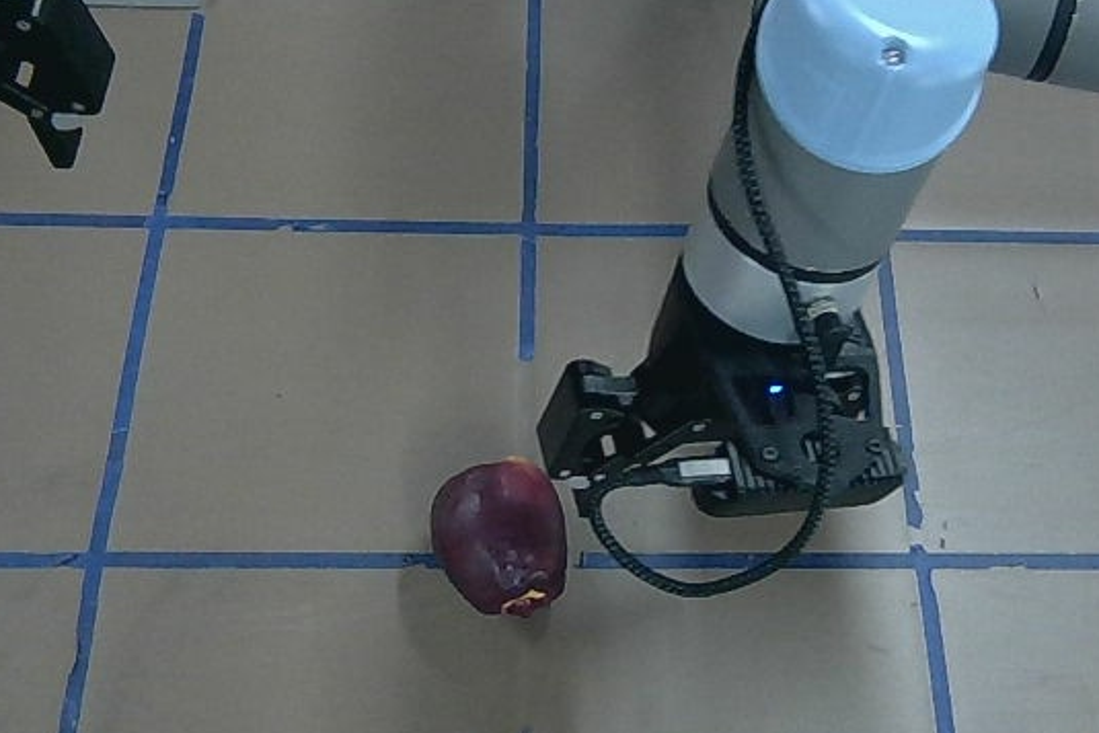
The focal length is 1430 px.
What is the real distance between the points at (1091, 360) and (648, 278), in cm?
29.7
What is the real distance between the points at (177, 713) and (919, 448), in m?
0.468
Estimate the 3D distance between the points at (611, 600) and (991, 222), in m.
0.382
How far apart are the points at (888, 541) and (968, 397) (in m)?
0.118
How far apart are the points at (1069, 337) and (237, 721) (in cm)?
57.3
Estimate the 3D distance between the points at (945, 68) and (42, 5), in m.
0.315
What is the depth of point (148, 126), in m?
1.000
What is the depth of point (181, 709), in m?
0.802
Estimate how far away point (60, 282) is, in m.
0.937
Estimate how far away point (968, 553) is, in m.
0.868
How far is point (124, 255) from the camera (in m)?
0.948
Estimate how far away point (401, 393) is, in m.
0.906
